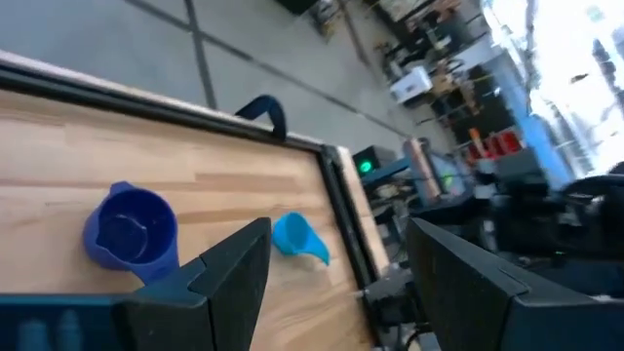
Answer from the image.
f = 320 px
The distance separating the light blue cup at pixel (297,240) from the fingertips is 41.0 cm.
